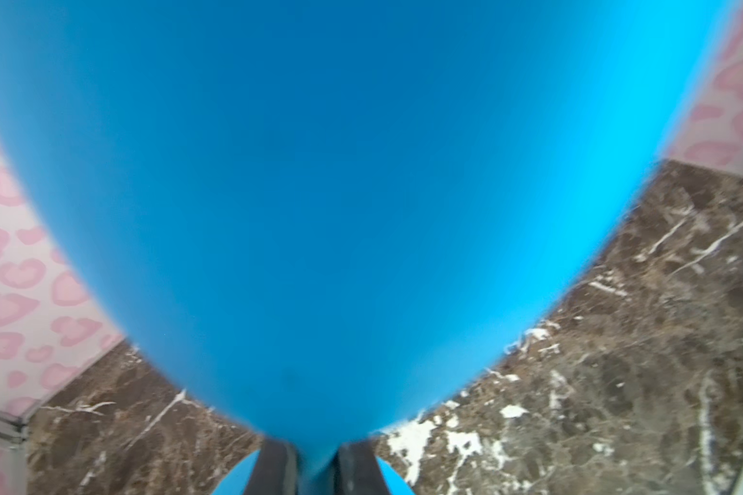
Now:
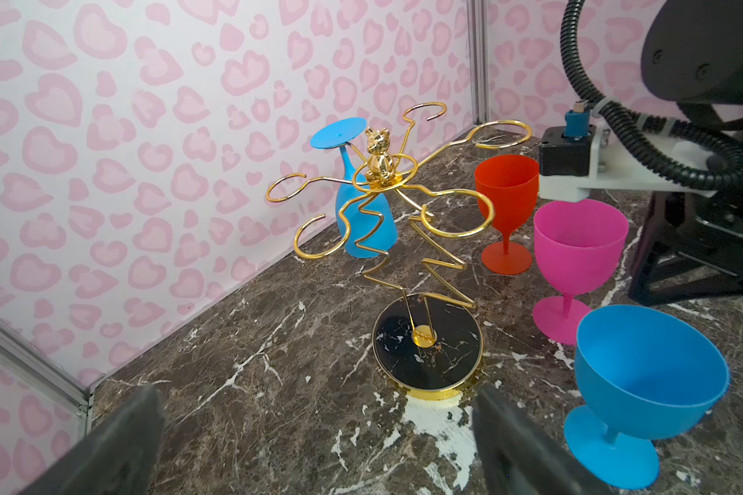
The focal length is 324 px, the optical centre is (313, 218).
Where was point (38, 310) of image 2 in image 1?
out of view
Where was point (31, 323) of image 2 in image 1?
out of view
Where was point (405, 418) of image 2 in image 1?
hidden
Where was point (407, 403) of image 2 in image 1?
hidden
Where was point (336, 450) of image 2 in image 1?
hidden
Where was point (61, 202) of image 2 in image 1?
out of view
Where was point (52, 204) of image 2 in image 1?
out of view
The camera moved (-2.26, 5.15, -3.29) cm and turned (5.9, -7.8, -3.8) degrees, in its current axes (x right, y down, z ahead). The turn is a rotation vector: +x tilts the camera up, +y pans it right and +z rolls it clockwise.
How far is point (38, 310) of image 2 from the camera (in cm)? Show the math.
Match in image 1: out of view, so can't triangulate
Depth ≈ 59.9 cm
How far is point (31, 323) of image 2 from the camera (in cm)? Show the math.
Match in image 1: out of view, so can't triangulate
Depth ≈ 60.1 cm
